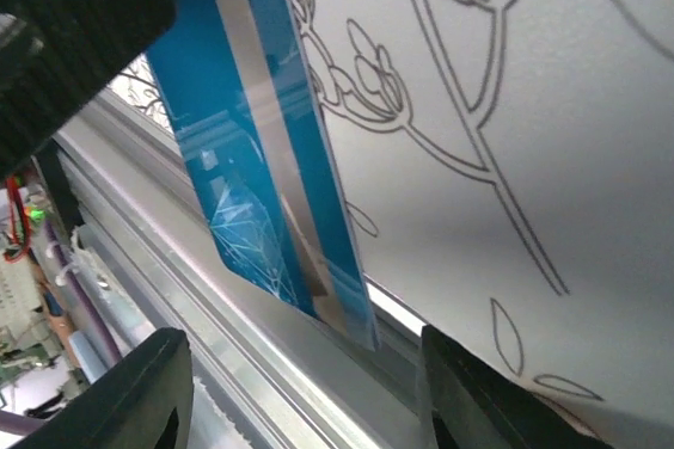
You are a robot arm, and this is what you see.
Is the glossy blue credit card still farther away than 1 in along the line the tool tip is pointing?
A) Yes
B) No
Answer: B
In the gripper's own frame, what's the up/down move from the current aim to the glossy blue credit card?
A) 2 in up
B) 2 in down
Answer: A
